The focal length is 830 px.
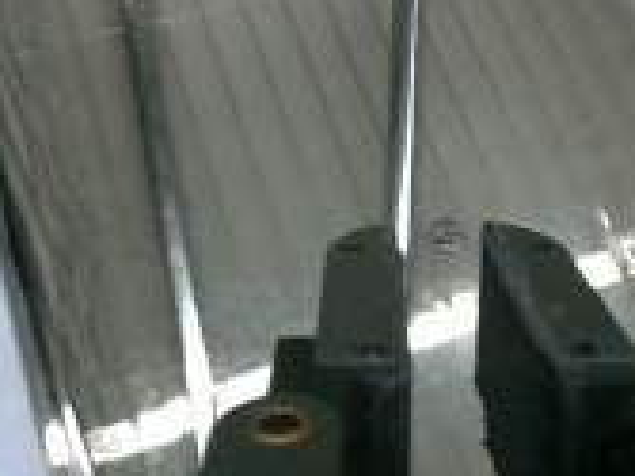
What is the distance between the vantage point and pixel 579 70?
0.204 metres

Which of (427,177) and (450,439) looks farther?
(427,177)

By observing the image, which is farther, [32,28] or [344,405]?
[32,28]

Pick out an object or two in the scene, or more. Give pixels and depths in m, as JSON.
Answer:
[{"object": "thin metal stick", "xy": [404, 9], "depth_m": 0.210}]

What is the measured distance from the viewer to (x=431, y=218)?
0.188 metres

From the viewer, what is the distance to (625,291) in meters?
0.182

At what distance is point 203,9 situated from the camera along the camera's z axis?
0.207 metres

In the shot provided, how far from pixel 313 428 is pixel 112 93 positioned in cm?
14.5

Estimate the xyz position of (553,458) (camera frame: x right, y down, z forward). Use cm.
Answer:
(2.2, 2.0, 7.5)

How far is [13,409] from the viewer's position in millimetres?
170

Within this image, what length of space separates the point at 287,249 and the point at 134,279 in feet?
0.108

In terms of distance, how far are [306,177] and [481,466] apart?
0.244 ft

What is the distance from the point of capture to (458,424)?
0.170 m

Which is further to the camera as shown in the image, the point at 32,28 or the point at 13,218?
the point at 32,28

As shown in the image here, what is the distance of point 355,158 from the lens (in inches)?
7.60

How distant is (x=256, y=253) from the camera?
0.183 meters

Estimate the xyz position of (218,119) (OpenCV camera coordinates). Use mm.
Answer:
(-23, -28, 195)

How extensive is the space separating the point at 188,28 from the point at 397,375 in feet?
0.492
